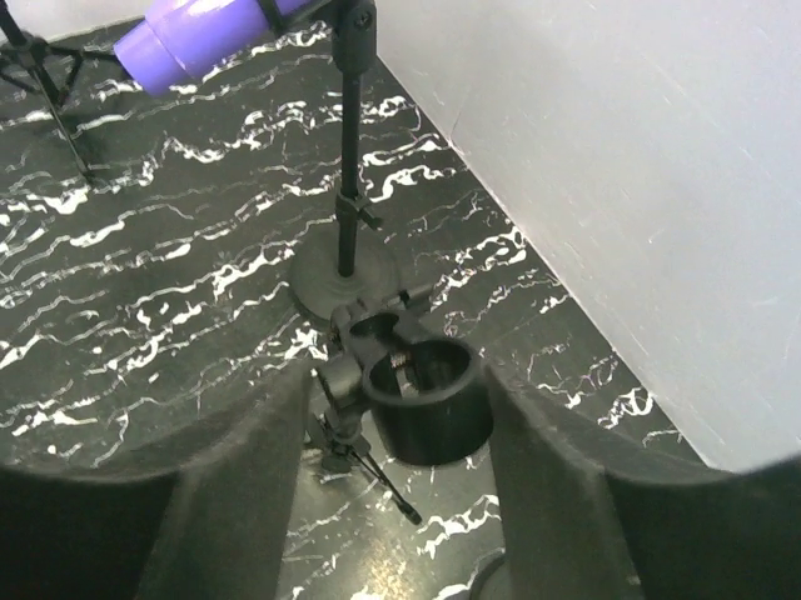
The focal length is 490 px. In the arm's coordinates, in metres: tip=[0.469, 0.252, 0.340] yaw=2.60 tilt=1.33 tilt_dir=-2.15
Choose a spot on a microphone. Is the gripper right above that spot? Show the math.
Microphone: at (182, 40)
Where the gripper would land: (396, 370)
Error right in the image: about -0.093 m
Error up in the image: about 0.146 m
Image right, in the arm's axes = (cos(yaw), sin(yaw)) = (cos(2.60), sin(2.60)) = (-0.857, 0.516)
Image up, in the arm's axes = (-sin(yaw), cos(yaw)) = (-0.516, -0.857)
Move = error right * image right + error up * image up = -0.093 * (-0.857, 0.516) + 0.146 * (-0.516, -0.857) = (0.004, -0.173) m
Goal = tip + move = (0.469, 0.252) + (0.004, -0.173) = (0.473, 0.079) m
Length of the move = sqrt(0.004^2 + (-0.173)^2) = 0.173 m
Lined up (within 0.02 m)? 0.173 >= 0.02, so no
